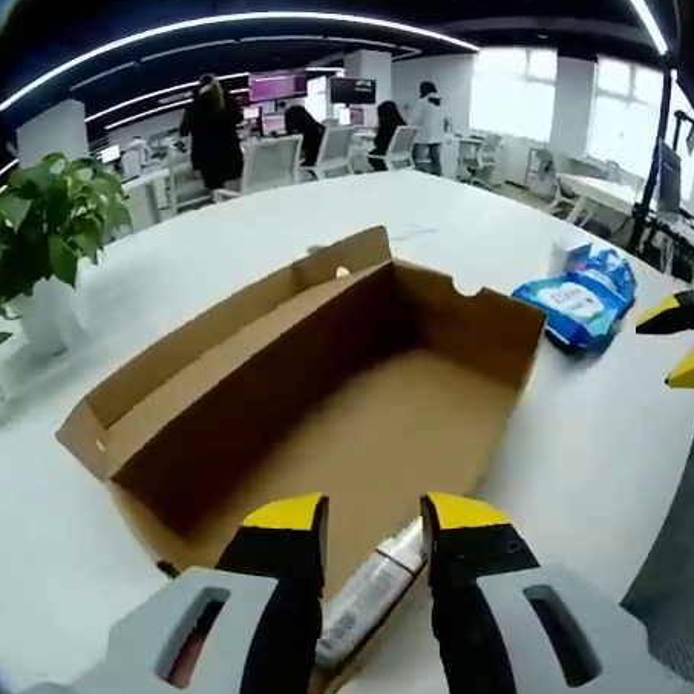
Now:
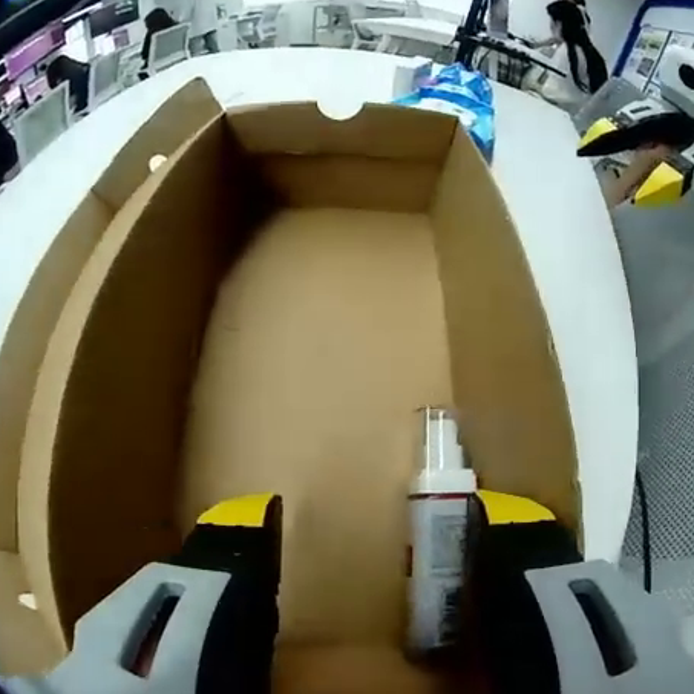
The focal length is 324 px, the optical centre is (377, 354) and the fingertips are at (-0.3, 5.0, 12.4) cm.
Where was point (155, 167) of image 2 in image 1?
[340, 275]
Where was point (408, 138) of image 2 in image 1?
[509, 324]
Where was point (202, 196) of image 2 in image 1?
[360, 316]
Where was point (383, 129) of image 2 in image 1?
[491, 312]
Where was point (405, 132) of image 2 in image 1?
[505, 319]
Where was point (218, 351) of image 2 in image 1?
[323, 419]
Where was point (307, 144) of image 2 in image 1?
[441, 305]
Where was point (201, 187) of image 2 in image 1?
[360, 310]
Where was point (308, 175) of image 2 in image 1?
[441, 329]
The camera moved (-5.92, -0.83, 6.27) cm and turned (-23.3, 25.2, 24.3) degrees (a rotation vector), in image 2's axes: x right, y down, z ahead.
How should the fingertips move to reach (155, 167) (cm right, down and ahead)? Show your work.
Match in image 1: (340, 275)
Lens distortion: too large to triangulate
Estimated depth ≈ 17.1 cm
Right of the camera ≈ -16.8 cm
Down from the camera ≈ -14.1 cm
From the fingertips = (right, down, depth) - fingertips = (-16.8, -14.1, 17.1) - (-0.3, 5.0, 12.4) = (-16.5, -19.1, 4.7) cm
If I closed now, would that point be between the fingertips? no
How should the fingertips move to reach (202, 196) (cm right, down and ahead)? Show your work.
Match in image 1: (360, 316)
Lens distortion: too large to triangulate
Estimated depth ≈ 15.1 cm
Right of the camera ≈ -10.1 cm
Down from the camera ≈ -9.1 cm
From the fingertips = (right, down, depth) - fingertips = (-10.1, -9.1, 15.1) - (-0.3, 5.0, 12.4) = (-9.8, -14.1, 2.7) cm
If I closed now, would that point be between the fingertips? no
